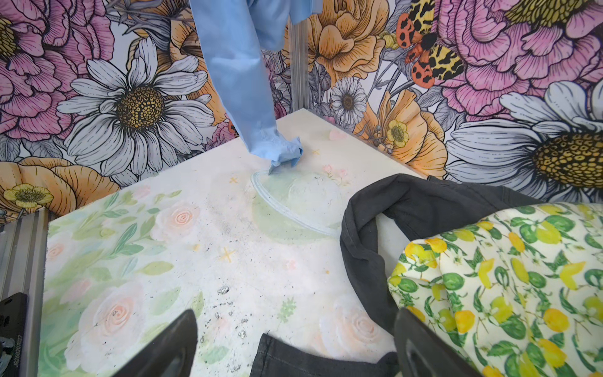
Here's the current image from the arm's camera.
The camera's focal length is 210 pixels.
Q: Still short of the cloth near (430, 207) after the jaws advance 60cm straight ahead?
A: no
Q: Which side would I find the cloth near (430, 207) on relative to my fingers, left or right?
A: right
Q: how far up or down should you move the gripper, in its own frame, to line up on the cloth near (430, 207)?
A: 8.0cm down
